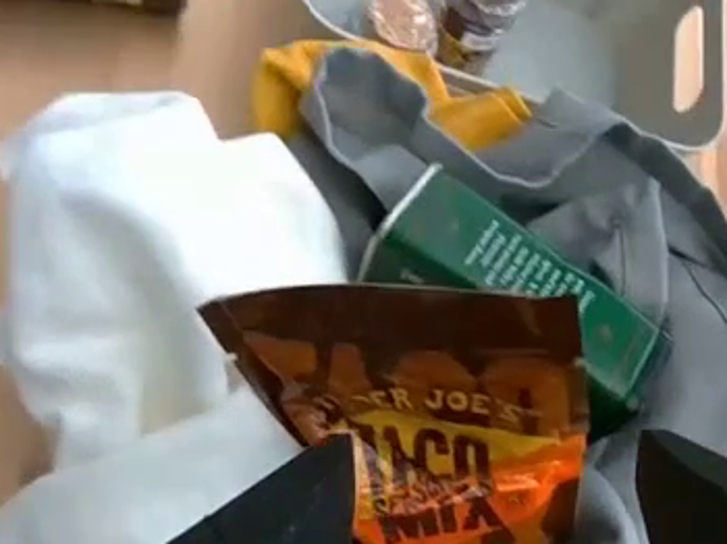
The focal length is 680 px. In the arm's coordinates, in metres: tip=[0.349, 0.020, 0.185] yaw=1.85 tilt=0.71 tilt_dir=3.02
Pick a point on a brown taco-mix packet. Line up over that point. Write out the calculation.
Brown taco-mix packet: at (437, 430)
Where the gripper would land: (389, 496)
Gap right in the picture ≈ 0.005 m
Gap up in the picture ≈ 0.012 m
Picture right, in the arm's axes = (cos(yaw), sin(yaw)) = (cos(1.85), sin(1.85)) = (-0.276, 0.961)
Picture up, in the arm's axes = (-sin(yaw), cos(yaw)) = (-0.961, -0.276)
Move = gap right * picture right + gap up * picture up = 0.005 * (-0.276, 0.961) + 0.012 * (-0.961, -0.276) = (-0.013, 0.001) m
Goal = tip + move = (0.349, 0.020) + (-0.013, 0.001) = (0.336, 0.021) m
Distance to move = sqrt((-0.013)^2 + 0.001^2) = 0.013 m
Lined up to begin with (within 0.02 m)? 0.013 < 0.02, so yes
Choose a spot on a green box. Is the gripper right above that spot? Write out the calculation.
Green box: at (520, 273)
Where the gripper would land: (389, 496)
Gap right in the picture ≈ 0.031 m
Gap up in the picture ≈ 0.058 m
Picture right, in the arm's axes = (cos(yaw), sin(yaw)) = (cos(1.85), sin(1.85)) = (-0.276, 0.961)
Picture up, in the arm's axes = (-sin(yaw), cos(yaw)) = (-0.961, -0.276)
Move = gap right * picture right + gap up * picture up = 0.031 * (-0.276, 0.961) + 0.058 * (-0.961, -0.276) = (-0.064, 0.014) m
Goal = tip + move = (0.349, 0.020) + (-0.064, 0.014) = (0.285, 0.034) m
Distance to move = sqrt((-0.064)^2 + 0.014^2) = 0.066 m
Lined up (within 0.02 m)? 0.066 >= 0.02, so no
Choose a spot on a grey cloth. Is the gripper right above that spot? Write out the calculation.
Grey cloth: at (725, 364)
Where the gripper would land: (389, 496)
Gap right in the picture ≈ 0.105 m
Gap up in the picture ≈ 0.042 m
Picture right, in the arm's axes = (cos(yaw), sin(yaw)) = (cos(1.85), sin(1.85)) = (-0.276, 0.961)
Picture up, in the arm's axes = (-sin(yaw), cos(yaw)) = (-0.961, -0.276)
Move = gap right * picture right + gap up * picture up = 0.105 * (-0.276, 0.961) + 0.042 * (-0.961, -0.276) = (-0.069, 0.089) m
Goal = tip + move = (0.349, 0.020) + (-0.069, 0.089) = (0.280, 0.109) m
Distance to move = sqrt((-0.069)^2 + 0.089^2) = 0.113 m
Lined up (within 0.02 m)? 0.113 >= 0.02, so no
